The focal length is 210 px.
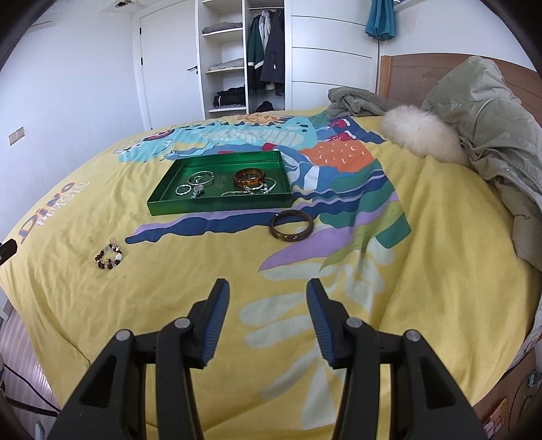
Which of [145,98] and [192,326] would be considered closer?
[192,326]

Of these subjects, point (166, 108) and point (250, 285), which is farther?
point (166, 108)

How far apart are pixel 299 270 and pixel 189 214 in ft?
0.797

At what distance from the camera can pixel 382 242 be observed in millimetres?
273

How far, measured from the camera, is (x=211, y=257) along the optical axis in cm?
31.3

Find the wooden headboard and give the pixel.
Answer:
(400, 71)

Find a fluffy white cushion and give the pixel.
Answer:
[420, 132]

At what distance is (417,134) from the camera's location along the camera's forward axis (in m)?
0.355

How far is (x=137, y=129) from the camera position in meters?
2.055

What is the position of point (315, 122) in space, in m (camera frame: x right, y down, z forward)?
(0.226, -0.511, 0.899)

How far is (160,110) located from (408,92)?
2.560 meters

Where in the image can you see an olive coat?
(491, 122)

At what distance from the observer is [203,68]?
1.302 metres

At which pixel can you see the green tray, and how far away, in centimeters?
(163,205), 38.2 centimeters

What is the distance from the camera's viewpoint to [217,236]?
1.141ft

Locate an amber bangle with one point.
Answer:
(249, 178)

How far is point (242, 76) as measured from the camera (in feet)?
5.565

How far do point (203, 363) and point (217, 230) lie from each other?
1.010 feet

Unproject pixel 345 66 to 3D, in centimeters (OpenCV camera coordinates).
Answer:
(59.0, -123.5, 115.3)

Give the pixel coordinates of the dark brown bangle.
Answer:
(291, 225)

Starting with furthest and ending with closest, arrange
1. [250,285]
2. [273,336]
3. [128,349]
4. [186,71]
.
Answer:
[186,71] → [250,285] → [273,336] → [128,349]

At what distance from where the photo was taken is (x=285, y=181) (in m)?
0.452

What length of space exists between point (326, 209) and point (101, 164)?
990mm
